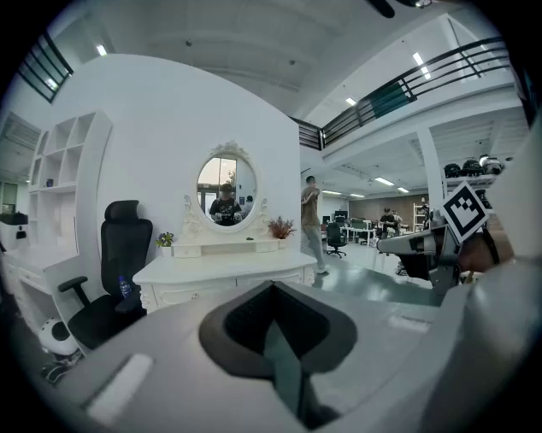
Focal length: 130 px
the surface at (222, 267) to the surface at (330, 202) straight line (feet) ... 16
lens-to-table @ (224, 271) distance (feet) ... 2
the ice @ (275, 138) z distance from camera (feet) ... no ice in view
